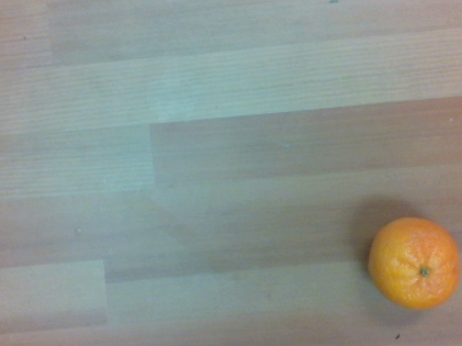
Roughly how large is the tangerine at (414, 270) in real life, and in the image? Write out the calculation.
Physical size ≈ 5.0 cm
Opposite edges: (414, 218), (414, 309)
Size in the image = 309 - 218 = 91 px
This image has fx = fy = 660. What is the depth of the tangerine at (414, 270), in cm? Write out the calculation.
Distance = focal length · physical size / size in the image = 660 · 5.0 / 91 = 36.3 cm
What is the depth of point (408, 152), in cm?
40.2
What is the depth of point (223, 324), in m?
0.40
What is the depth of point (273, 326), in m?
0.40
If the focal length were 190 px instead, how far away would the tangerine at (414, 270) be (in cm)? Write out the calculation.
Distance = focal length · physical size / size in the image = 190 · 5.0 / 91 = 10.4 cm
